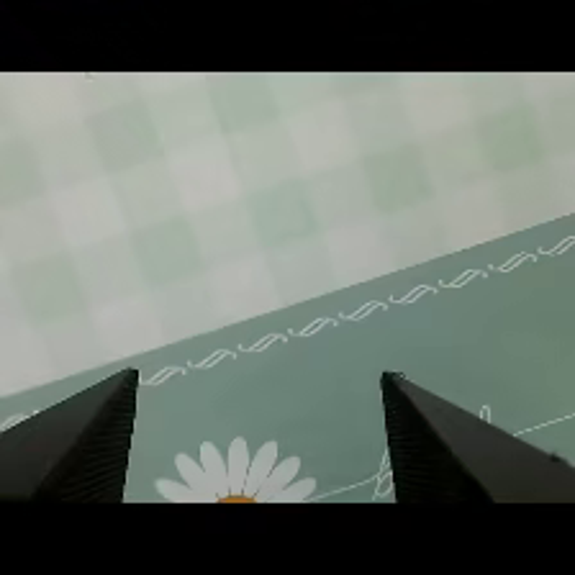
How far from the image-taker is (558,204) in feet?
1.30

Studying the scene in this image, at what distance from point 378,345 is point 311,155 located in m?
0.13

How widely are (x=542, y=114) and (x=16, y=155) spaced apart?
0.33m

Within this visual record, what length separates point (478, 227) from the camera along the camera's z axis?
1.297 feet

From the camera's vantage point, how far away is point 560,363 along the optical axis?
409mm

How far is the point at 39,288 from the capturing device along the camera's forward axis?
386mm

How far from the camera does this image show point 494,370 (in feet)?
1.34

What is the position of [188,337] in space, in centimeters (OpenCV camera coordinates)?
(-5.1, 2.6, 39.5)

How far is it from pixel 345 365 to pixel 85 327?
16.8 cm

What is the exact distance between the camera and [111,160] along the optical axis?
37.7 cm

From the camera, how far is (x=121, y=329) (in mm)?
392

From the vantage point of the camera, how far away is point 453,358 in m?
0.41

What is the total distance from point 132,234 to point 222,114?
93 mm

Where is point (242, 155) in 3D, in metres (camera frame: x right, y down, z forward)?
(-0.016, -0.088, 0.381)

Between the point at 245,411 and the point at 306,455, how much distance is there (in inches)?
2.00

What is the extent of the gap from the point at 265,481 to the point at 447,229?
203 millimetres

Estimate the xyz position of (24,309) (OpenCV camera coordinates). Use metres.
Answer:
(-0.153, 0.007, 0.387)

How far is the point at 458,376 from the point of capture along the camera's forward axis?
407mm
